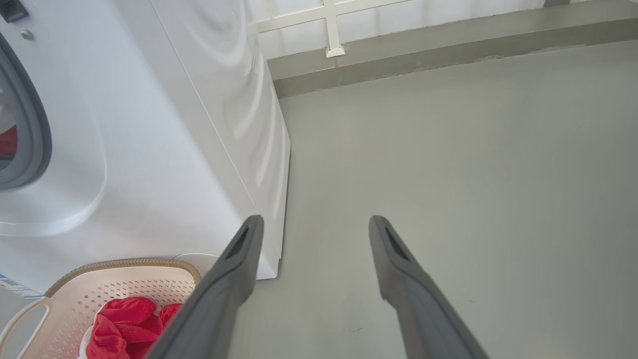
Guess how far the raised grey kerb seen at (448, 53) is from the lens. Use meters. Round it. approx. 0.99 m
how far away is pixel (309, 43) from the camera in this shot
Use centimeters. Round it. approx. 120 cm
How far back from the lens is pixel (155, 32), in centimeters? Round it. approx. 23 cm
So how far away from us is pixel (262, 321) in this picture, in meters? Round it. approx. 0.44 m
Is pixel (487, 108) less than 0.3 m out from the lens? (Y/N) N
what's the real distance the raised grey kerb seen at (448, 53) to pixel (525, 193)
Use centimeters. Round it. approx. 64 cm
